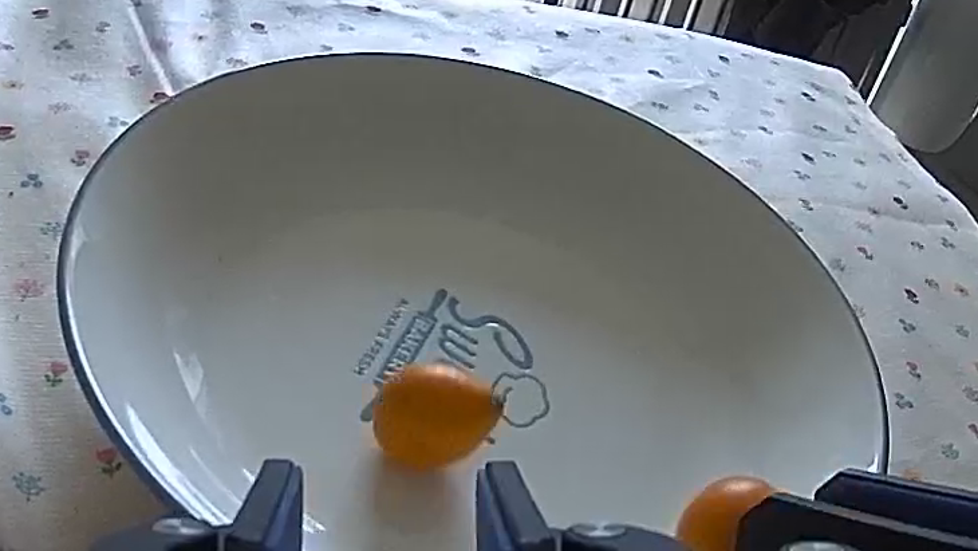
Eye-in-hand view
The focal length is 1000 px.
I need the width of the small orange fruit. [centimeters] 2.7 cm, roughly.
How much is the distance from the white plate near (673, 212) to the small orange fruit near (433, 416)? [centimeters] They're about 11.8 cm apart.
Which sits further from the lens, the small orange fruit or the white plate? Probably the white plate.
